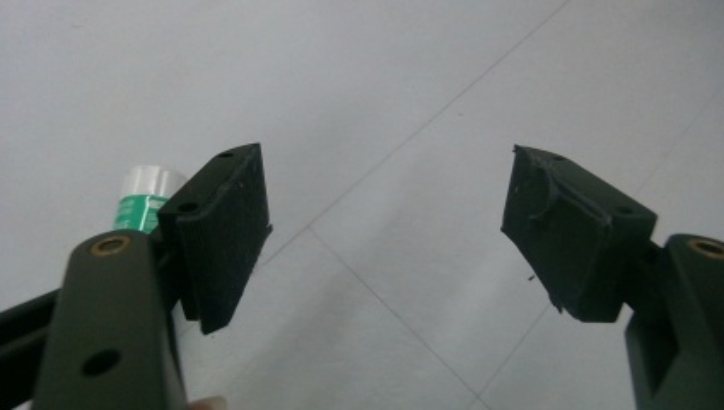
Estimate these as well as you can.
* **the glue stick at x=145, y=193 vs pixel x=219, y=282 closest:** pixel x=219, y=282
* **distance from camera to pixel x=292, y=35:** 21.4 cm
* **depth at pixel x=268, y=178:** 17.3 cm
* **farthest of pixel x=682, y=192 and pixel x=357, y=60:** pixel x=357, y=60
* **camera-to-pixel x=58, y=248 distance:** 16.1 cm
